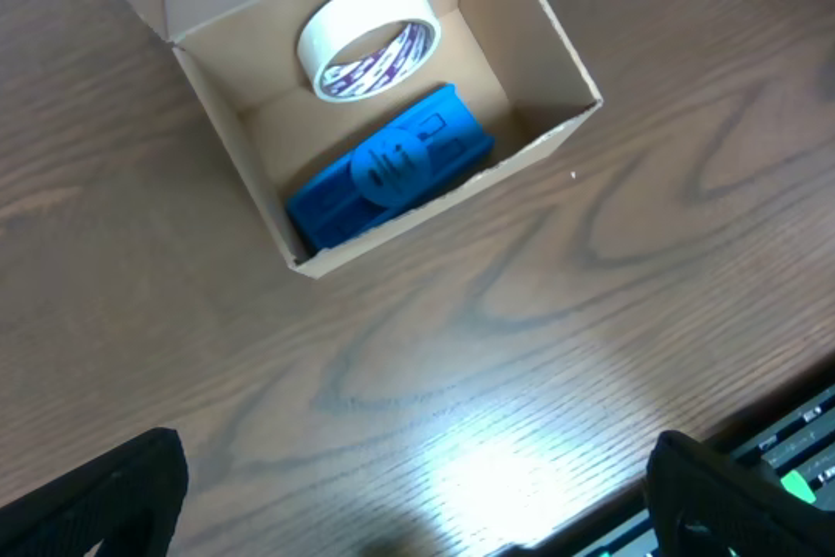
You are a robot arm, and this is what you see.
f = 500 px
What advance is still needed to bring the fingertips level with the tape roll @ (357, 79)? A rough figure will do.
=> 29 centimetres in the pointing direction.
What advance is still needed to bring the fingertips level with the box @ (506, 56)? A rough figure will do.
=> 30 centimetres in the pointing direction.
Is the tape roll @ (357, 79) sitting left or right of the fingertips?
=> Left, judging by the image.
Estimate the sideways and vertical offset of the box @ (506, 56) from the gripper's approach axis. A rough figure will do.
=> It's 6 centimetres right and 6 centimetres up in the gripper's frame.
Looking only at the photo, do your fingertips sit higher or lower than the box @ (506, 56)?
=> The fingertips are lower in the photo.
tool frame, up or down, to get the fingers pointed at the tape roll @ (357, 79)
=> You'd move up.
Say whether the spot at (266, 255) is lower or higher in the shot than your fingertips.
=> In the shot, the spot at (266, 255) appears higher than the fingertips.
